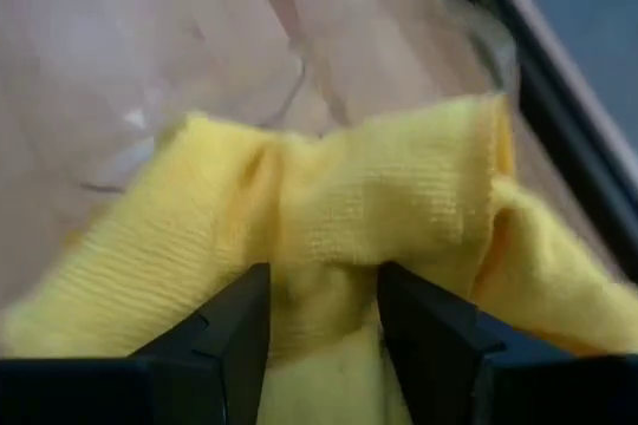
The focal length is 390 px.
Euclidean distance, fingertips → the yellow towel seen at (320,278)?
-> 0.4 centimeters
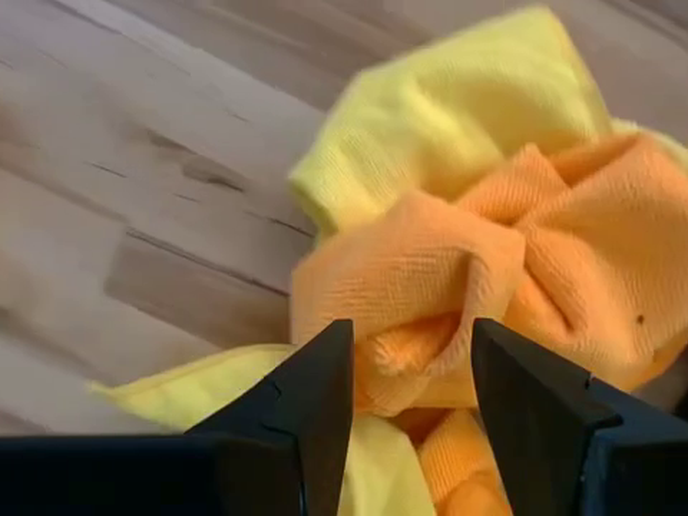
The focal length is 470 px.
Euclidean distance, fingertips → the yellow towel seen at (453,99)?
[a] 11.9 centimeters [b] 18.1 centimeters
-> a
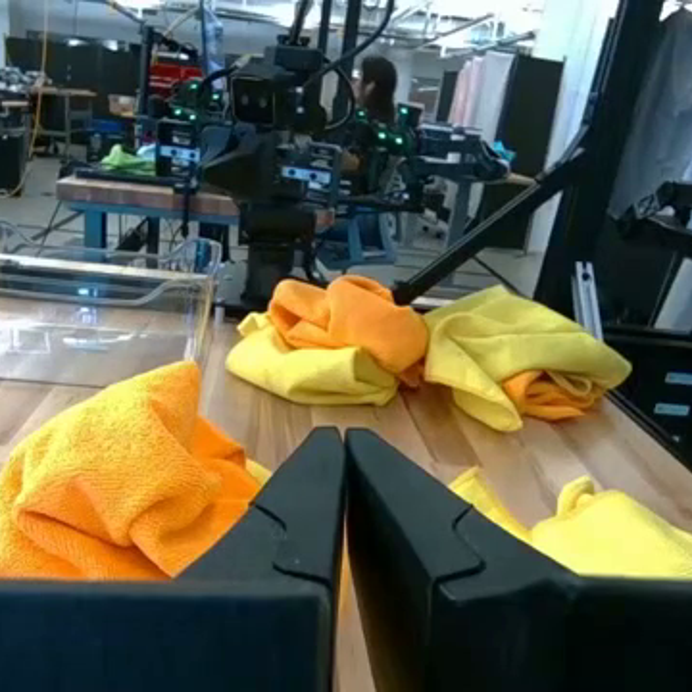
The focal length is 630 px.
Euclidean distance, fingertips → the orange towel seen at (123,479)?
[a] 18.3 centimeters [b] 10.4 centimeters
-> a
